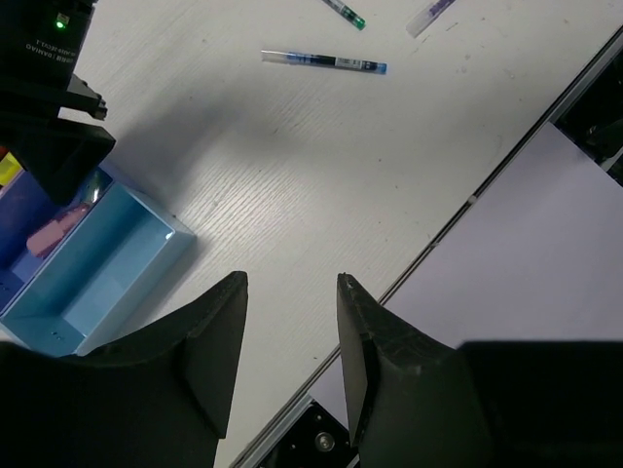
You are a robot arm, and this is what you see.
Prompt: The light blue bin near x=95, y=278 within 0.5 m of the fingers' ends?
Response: yes

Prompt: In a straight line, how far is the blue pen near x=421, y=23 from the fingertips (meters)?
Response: 0.413

